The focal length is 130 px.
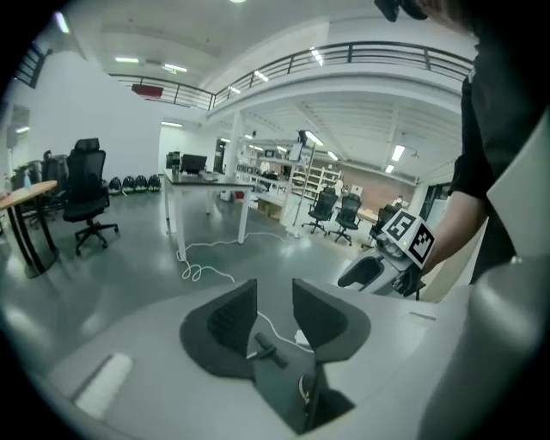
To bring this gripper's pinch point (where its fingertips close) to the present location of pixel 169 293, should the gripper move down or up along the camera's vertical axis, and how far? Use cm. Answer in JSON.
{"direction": "down", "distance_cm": 54.3}

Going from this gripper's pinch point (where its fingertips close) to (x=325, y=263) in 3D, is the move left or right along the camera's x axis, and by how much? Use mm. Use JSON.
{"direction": "right", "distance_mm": 663}

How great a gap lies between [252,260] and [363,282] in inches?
49.86

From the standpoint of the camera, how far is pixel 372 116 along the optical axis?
180.0 centimetres

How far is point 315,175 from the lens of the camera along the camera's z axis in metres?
5.148

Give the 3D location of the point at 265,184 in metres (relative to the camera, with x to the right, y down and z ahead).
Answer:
(-0.222, -0.802, 3.147)

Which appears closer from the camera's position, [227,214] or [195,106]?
[227,214]

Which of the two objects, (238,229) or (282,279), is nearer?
(282,279)

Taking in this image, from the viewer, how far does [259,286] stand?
107.4 centimetres

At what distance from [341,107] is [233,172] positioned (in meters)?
3.032

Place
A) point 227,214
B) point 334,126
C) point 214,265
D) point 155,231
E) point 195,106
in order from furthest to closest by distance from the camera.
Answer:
point 195,106, point 334,126, point 227,214, point 155,231, point 214,265

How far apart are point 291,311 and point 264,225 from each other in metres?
1.562

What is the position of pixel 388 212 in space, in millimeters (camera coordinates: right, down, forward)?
(2709, -93, 2473)

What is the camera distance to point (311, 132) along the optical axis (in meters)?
3.348

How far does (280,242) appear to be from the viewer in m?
1.855

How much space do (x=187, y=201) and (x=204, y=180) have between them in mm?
1952

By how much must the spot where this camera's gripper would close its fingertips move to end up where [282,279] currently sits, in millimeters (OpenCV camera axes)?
(73, 571, 1092)

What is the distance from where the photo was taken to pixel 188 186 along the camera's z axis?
2.956 feet

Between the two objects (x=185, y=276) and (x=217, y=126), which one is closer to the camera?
(x=185, y=276)

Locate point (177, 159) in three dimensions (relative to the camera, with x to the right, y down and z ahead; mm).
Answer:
(-1068, -634, 1171)

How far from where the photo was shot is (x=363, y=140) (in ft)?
9.812

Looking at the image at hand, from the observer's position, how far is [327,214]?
3.215 meters

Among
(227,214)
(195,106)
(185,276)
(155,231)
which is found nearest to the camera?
(185,276)

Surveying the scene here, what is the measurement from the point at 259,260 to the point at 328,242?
1876 mm

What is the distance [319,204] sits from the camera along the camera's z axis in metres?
3.306

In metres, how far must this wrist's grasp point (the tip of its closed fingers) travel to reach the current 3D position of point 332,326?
0.059

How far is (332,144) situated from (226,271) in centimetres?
480.0
